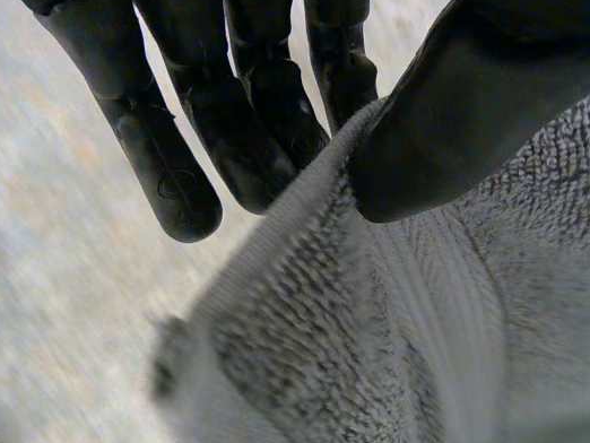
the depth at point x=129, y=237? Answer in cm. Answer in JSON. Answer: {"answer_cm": 60.2}
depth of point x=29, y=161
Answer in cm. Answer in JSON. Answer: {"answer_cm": 58.0}
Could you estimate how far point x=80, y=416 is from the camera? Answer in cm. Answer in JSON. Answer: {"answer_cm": 57.9}
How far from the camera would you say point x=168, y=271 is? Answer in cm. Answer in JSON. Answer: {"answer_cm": 61.0}
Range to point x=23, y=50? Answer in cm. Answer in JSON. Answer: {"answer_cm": 57.9}
